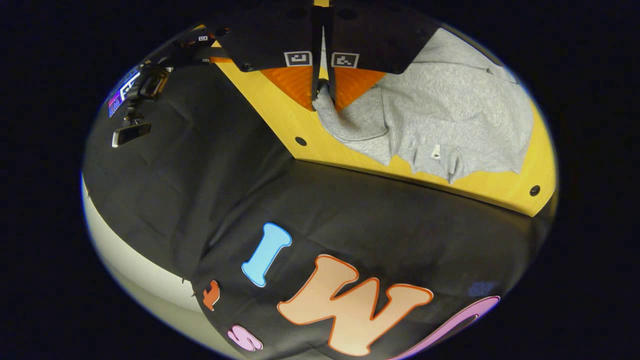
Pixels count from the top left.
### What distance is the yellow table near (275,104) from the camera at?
~17.8 in

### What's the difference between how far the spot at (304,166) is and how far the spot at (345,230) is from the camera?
~8.0 in

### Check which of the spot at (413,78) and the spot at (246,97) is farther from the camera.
the spot at (246,97)

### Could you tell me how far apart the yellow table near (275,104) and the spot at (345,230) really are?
~18.7 in

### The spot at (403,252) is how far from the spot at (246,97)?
~28.8 in

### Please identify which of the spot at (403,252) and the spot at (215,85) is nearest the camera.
the spot at (403,252)

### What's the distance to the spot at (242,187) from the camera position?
~22.3 in

